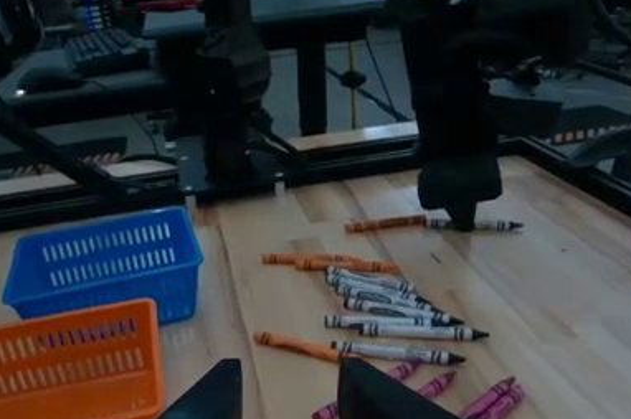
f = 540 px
[request] The grey-white crayon at (456, 334) stays still: does the gripper need to go right to line up with it? (Y/N)
[reply] Y
[request] Does the gripper move away from the magenta crayon at (498, 418) when it travels right? (Y/N)
[reply] N
[request] Do the gripper's fingertips sit within 50 centimetres of the grey crayon at (431, 357), measured in a straight line? (Y/N)
[reply] Y
